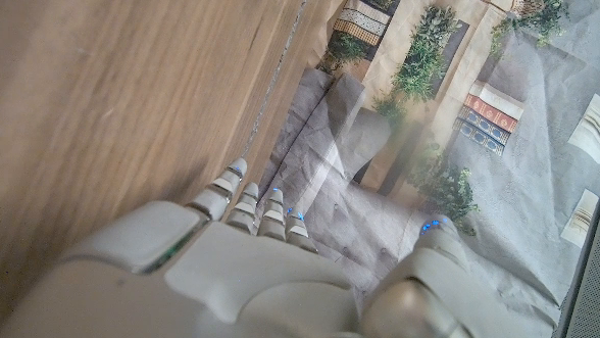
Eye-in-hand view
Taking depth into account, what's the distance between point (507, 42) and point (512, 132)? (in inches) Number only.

8

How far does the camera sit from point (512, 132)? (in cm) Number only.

60

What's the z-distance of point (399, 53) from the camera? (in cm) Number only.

60

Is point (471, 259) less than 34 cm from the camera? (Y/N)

N

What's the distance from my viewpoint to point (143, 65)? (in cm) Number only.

10

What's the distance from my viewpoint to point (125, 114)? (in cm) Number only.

10

